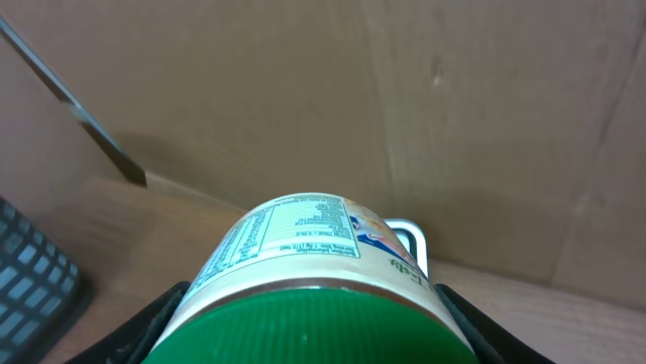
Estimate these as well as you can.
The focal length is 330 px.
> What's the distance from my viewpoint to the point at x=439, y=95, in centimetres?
22.9
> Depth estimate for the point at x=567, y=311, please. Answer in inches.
11.5
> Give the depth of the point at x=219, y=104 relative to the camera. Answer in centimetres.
38.2
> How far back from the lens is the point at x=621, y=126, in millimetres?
188
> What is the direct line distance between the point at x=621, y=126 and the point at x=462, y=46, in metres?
0.102
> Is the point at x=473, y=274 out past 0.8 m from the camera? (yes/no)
no
